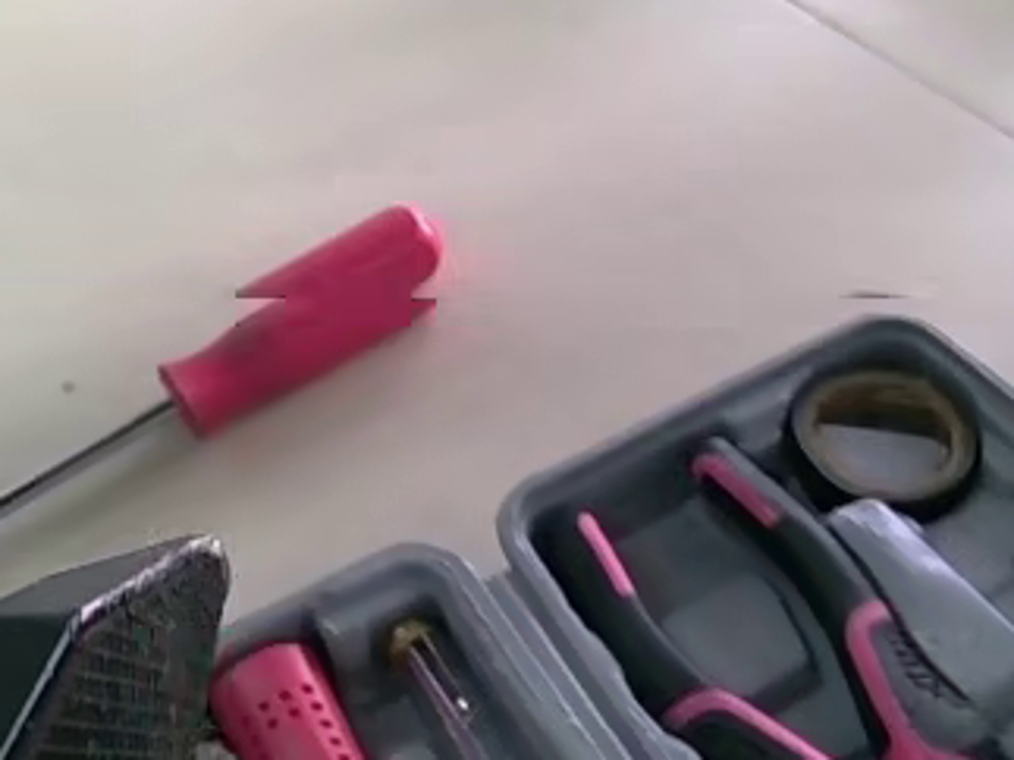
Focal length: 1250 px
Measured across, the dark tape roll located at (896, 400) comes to 0.043 metres.
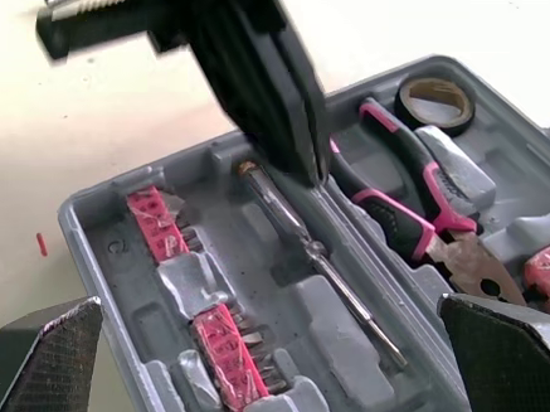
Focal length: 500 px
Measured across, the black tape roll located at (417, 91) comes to 0.043 metres.
